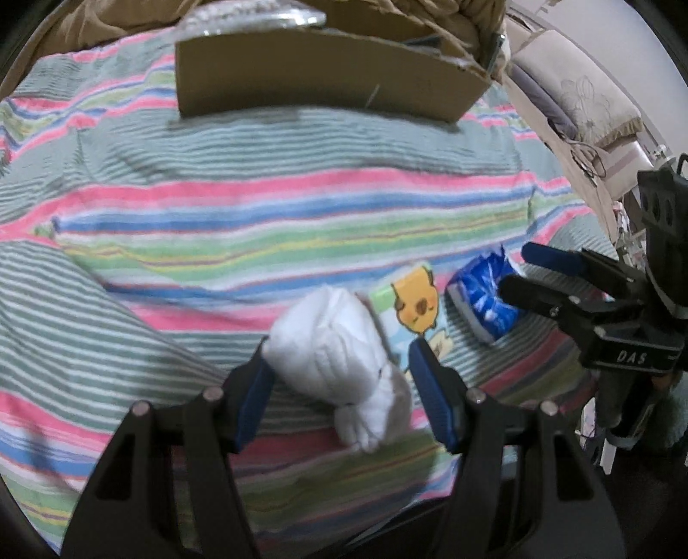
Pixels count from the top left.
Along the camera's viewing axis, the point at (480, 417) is 6.4 centimeters out.
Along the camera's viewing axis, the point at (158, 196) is 11.7 centimeters out.
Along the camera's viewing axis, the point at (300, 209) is 15.1 centimeters out.
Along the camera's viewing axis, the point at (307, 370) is 10.1 centimeters out.
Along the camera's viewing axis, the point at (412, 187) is 18.3 centimeters out.
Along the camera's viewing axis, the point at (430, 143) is 18.9 centimeters out.
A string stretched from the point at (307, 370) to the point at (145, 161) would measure 14.9 centimeters.
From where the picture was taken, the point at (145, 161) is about 11.3 centimeters away.
